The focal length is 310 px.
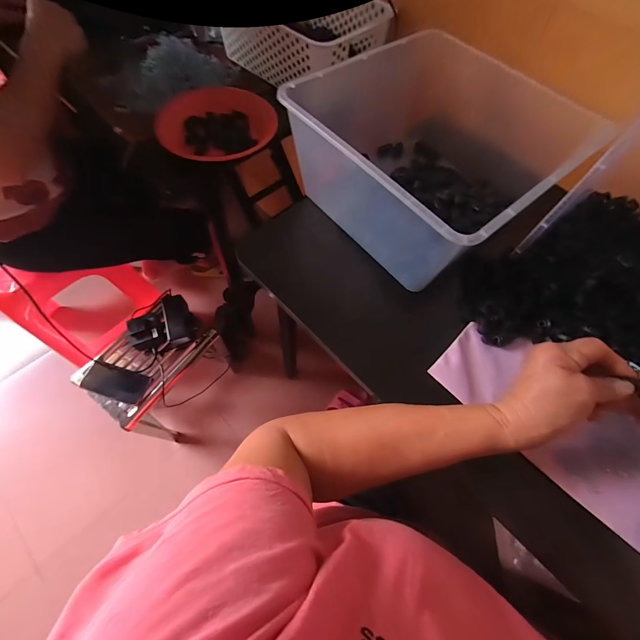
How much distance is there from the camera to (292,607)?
0.465 ft

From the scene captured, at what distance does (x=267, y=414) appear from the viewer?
3.668 feet

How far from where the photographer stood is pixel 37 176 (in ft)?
1.993

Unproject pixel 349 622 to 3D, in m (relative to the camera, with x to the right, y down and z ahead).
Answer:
(0.015, 0.153, 0.156)

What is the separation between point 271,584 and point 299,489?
97mm

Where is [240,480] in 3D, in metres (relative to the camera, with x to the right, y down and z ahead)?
(-0.059, 0.118, 0.226)

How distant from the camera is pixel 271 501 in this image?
0.210 metres

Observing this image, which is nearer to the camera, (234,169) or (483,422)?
(483,422)

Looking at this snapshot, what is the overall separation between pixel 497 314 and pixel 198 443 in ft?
3.330

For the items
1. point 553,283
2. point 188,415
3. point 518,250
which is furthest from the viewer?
point 188,415

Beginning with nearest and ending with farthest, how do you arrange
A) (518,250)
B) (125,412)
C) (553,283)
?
(553,283) → (518,250) → (125,412)

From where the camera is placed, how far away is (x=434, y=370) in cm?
36.8

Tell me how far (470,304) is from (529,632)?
31.0 centimetres

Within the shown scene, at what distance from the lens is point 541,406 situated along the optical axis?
0.263 metres

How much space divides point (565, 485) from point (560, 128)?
0.439 metres

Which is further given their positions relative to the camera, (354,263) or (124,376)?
(124,376)

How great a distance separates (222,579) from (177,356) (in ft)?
2.485

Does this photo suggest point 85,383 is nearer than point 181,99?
No

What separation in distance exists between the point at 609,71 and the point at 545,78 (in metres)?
0.118

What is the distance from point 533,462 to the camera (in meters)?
0.330

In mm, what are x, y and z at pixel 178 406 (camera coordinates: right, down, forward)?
(-462, 281, 1007)

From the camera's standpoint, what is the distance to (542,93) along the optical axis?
1.347ft

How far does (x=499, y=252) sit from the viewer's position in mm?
454
